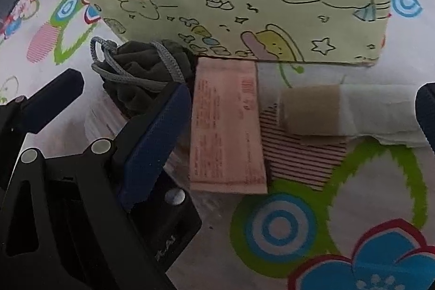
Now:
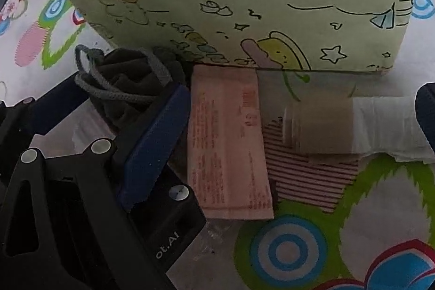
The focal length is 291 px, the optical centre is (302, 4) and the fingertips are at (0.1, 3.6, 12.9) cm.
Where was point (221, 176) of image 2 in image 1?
[221, 153]
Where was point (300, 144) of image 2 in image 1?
[292, 126]
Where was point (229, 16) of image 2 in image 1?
[230, 10]
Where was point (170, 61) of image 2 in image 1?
[177, 52]
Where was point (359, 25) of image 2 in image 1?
[344, 18]
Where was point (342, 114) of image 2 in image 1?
[331, 101]
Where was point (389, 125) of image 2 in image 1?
[373, 110]
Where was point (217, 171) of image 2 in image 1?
[217, 149]
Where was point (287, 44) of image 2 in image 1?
[281, 36]
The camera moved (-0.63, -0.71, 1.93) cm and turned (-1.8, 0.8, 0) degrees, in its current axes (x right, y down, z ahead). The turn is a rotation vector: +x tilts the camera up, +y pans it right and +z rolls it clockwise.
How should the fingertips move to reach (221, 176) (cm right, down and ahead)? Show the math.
Match in image 1: (221, 153)
Lens distortion: too large to triangulate
Depth by eye ≈ 11.5 cm
Right of the camera ≈ -3.8 cm
Down from the camera ≈ 8.0 cm
From the fingertips = (right, down, depth) - fingertips = (-3.8, 8.0, 11.5) - (0.1, 3.6, 12.9) = (-3.9, 4.4, -1.4) cm
Would closing now pinch that exact spot? no
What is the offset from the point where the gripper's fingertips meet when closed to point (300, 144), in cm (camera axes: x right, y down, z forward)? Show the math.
Match in image 1: (292, 126)
Lens distortion: too large to triangulate
Depth by eye ≈ 12.9 cm
Right of the camera ≈ -0.1 cm
Down from the camera ≈ 6.8 cm
From the fingertips = (right, down, depth) - fingertips = (-0.1, 6.8, 12.9) - (0.1, 3.6, 12.9) = (-0.2, 3.2, 0.0) cm
Would closing now pinch that exact spot? no
